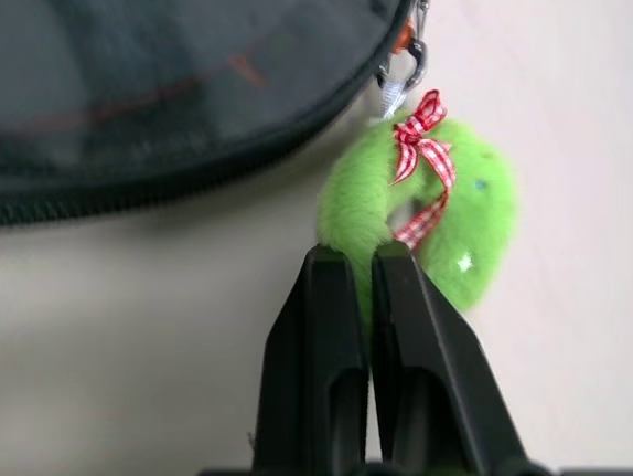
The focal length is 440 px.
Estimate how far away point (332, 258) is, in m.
0.080
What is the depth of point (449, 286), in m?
0.119
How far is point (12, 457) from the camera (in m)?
0.087
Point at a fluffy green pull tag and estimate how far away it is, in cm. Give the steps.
Pixel: (460, 212)
Opposite edges: (373, 125), (467, 309)
Size in pixels = √((467 - 373)² + (309 - 125)²) = 207 px
Actual size ≈ 5.9 cm
Distance from the camera = focal length · actual size / size in pixels = 440 · 5.9 / 207 = 12.5 cm
